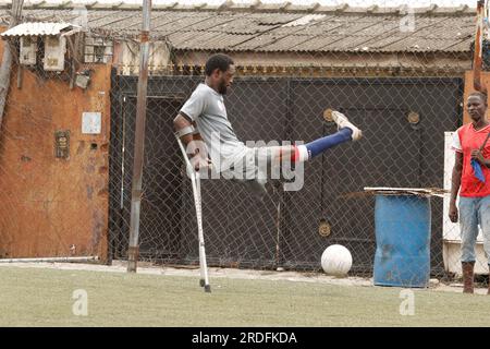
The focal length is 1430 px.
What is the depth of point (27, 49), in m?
17.469
